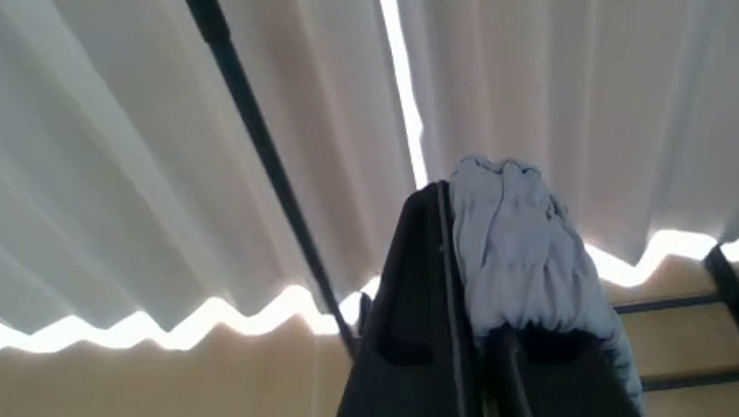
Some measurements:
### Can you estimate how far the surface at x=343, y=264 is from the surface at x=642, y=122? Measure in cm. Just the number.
63.3

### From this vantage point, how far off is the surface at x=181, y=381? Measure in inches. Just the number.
46.8

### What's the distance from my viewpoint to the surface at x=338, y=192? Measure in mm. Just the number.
1013

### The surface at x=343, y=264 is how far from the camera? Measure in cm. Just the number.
113.7

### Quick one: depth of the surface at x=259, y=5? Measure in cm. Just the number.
74.4

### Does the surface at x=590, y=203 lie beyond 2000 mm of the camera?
no

